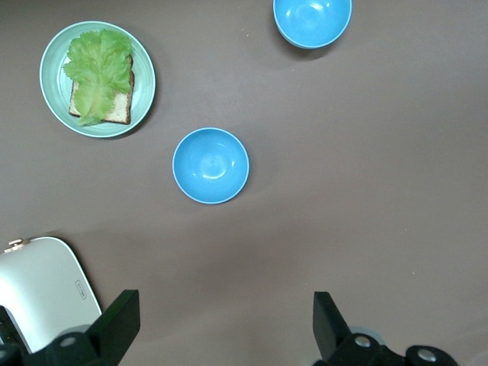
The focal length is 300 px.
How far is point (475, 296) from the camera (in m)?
0.637
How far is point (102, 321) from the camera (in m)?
0.118
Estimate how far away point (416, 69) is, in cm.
56.7
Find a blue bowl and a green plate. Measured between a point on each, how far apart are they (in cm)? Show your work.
Blue bowl: at (210, 160), depth ≈ 55.9 cm
Green plate: at (56, 84), depth ≈ 52.5 cm
Difference across the image ≈ 30.4 cm
Depth difference = 55.9 − 52.5 = 3.4 cm
Total distance = √(difference across the image² + depth difference²) = √(30.4² + 3.4²) = 30.6 cm
